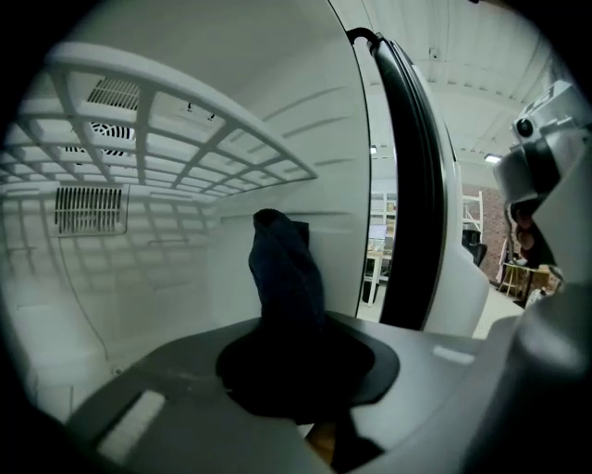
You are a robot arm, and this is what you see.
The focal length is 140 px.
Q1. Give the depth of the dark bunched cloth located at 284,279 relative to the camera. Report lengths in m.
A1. approx. 0.096 m

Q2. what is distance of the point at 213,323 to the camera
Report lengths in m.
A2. approx. 0.195 m

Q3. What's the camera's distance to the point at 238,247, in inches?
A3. approx. 6.1 in

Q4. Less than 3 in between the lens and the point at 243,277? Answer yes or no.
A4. no

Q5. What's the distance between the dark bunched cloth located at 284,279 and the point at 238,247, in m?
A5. approx. 0.089 m

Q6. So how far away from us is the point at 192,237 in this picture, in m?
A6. approx. 0.169 m

